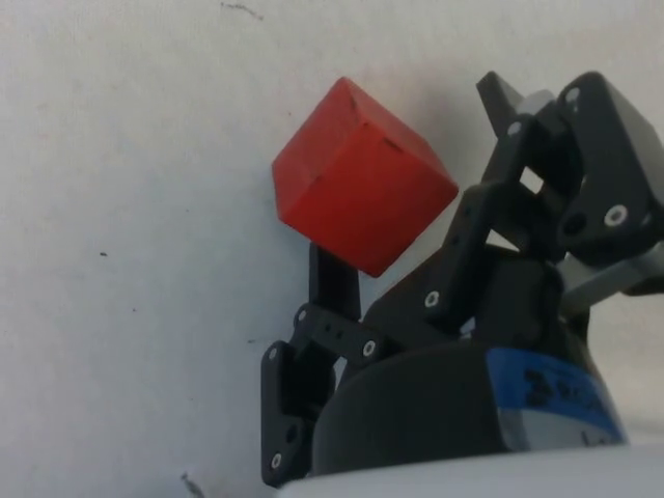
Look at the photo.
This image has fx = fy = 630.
Input: Say the depth of pixel x=138, y=135.
Output: 25.4 cm
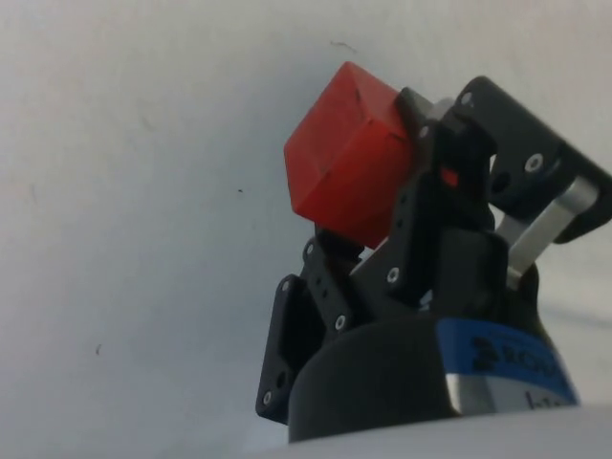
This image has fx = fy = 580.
Input: Say the depth of pixel x=194, y=33.
Output: 33.1 cm
